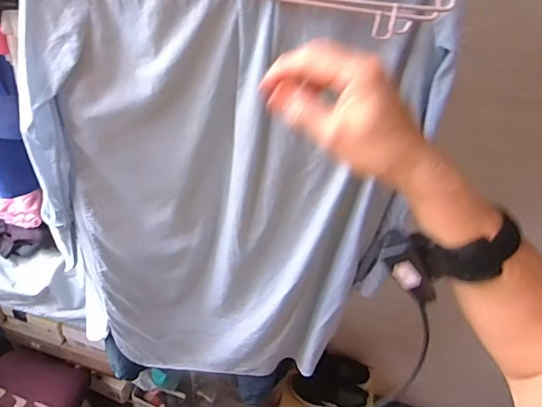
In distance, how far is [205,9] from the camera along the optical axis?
48.0 cm

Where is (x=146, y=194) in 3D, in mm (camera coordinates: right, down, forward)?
(-189, -13, 643)

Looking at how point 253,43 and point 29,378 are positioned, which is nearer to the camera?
point 253,43

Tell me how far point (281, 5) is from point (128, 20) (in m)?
0.173

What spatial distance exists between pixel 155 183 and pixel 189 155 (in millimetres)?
74

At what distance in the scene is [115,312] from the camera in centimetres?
82.5

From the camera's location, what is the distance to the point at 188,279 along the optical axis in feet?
2.603

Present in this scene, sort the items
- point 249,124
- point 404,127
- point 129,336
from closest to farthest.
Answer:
point 404,127
point 249,124
point 129,336

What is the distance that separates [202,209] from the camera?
0.681 metres

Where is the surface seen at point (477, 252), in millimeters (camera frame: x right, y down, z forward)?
(158, 39, 371)

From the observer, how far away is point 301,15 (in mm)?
483

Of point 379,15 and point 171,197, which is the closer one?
point 379,15

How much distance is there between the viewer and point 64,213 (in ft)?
2.199

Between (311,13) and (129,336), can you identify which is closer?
(311,13)

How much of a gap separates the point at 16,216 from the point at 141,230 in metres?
0.432

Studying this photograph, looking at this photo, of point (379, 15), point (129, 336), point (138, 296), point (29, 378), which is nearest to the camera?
point (379, 15)

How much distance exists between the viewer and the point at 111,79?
521 mm

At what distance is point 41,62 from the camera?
0.491 meters

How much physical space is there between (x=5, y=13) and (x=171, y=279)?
485 mm

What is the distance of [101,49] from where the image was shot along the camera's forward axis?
19.70 inches

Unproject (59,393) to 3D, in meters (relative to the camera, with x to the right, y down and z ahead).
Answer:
(-0.614, 0.549, 1.196)

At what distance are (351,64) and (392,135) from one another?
0.061 metres

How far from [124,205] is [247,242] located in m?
0.202
